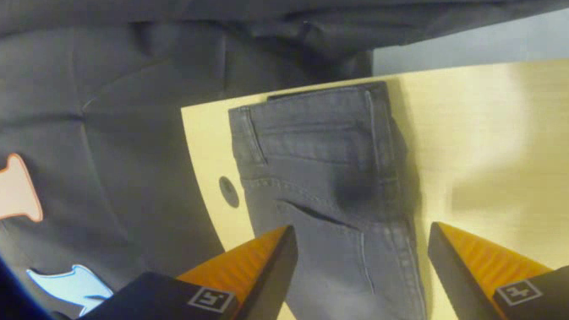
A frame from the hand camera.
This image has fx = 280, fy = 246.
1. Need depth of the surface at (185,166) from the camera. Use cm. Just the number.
54.7
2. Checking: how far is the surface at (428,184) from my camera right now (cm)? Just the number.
14.6
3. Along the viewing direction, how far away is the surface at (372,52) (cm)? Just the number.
91.6
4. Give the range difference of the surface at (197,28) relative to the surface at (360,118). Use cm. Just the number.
39.8
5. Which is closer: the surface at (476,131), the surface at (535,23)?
surface at (476,131)
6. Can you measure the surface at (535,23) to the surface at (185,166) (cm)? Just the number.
98.0
